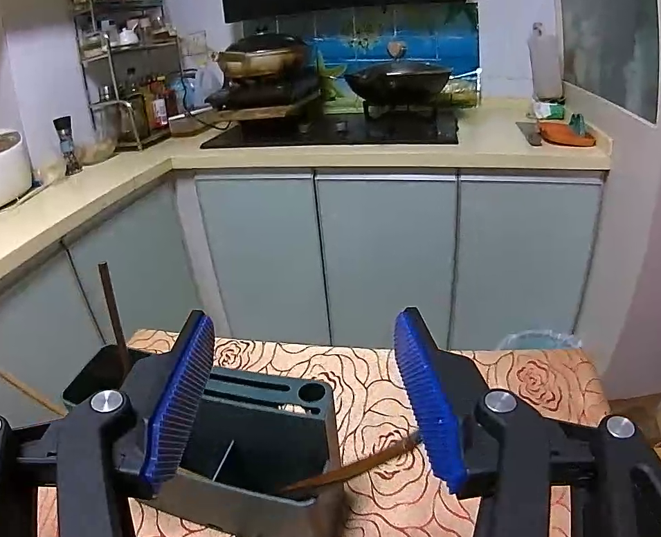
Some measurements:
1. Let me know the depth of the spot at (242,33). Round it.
143 centimeters.
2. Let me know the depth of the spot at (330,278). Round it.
122 centimeters.
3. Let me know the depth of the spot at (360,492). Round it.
38 centimeters.
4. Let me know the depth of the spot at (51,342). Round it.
79 centimeters.
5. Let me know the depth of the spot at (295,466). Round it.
31 centimeters.
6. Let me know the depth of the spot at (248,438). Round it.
30 centimeters.
